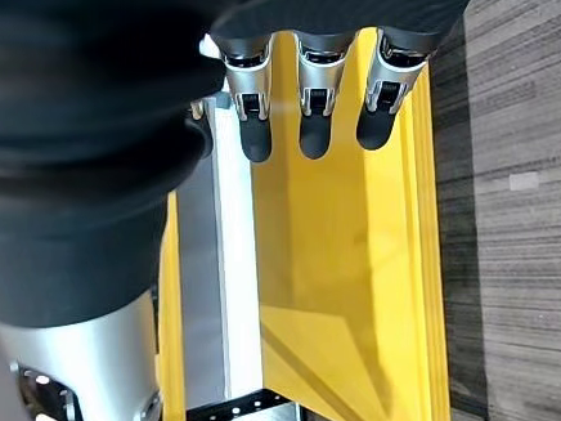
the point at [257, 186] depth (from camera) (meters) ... 0.855
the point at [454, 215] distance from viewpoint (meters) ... 0.655
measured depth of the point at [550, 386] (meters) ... 0.543
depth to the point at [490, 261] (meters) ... 0.608
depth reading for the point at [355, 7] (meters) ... 0.079
